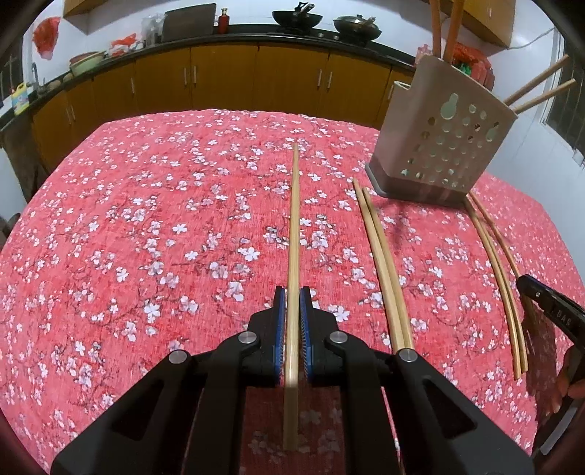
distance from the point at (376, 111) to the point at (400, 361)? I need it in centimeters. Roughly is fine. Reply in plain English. I'd say 146 centimeters.
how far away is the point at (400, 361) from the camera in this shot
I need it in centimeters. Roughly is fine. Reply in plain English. I'd say 6 centimeters.
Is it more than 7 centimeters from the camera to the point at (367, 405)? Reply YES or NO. NO
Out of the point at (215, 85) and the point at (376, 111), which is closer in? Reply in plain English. The point at (215, 85) sits closer.
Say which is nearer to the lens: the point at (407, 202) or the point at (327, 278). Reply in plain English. It's the point at (327, 278).
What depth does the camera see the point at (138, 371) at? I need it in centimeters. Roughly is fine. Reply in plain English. 9 centimeters from the camera.
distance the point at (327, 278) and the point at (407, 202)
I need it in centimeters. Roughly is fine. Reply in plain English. roughly 13 centimeters
